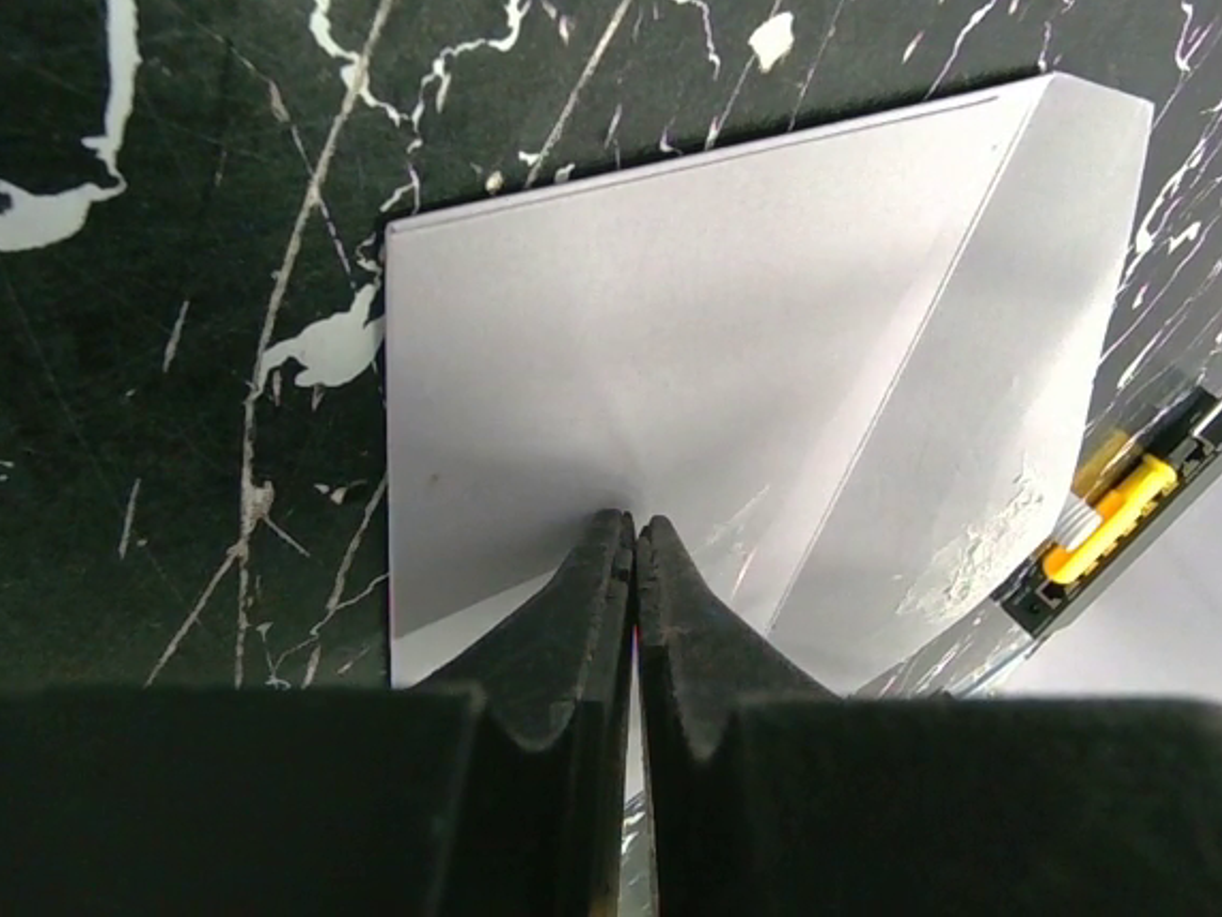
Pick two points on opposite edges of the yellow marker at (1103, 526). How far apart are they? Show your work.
Physical size: about 8.3 cm
Opposite edges: (1051, 579), (1165, 464)
Size in pixels = sqrt((1165 - 1051)^2 + (579 - 464)^2) = 162 px
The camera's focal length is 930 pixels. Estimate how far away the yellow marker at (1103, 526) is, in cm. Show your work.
Distance from the camera = focal length * physical size / size in pixels = 930 * 8.3 / 162 = 47.6 cm
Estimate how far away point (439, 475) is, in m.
0.112
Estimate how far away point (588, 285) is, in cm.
10.6
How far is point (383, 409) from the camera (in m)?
0.100
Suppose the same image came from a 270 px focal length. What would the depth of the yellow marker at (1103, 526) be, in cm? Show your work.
Distance from the camera = focal length * physical size / size in pixels = 270 * 8.3 / 162 = 13.8 cm
